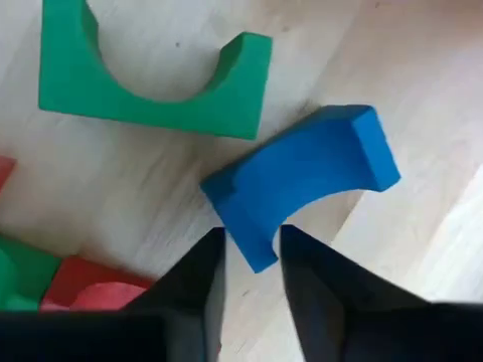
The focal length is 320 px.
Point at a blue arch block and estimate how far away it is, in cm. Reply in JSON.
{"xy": [329, 157], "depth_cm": 11.1}
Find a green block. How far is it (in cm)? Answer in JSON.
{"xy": [81, 91], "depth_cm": 8.3}
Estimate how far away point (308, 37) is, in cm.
12.1
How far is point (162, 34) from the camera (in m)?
0.110
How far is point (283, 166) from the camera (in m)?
0.114
